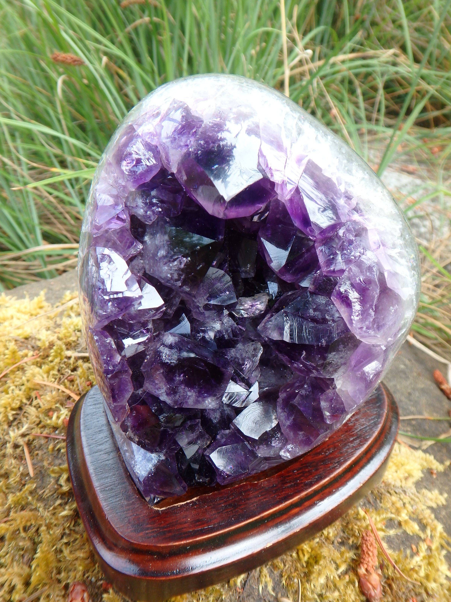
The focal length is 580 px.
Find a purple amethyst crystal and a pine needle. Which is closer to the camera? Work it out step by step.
Purple amethyst crystal: at (236, 283), depth: about 16.3 cm
Pine needle: at (385, 551), depth: about 20.1 cm
Comparison: 16.3 < 20.1
Answer: purple amethyst crystal
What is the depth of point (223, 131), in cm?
14.4
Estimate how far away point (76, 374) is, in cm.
24.1
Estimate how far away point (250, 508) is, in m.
0.171
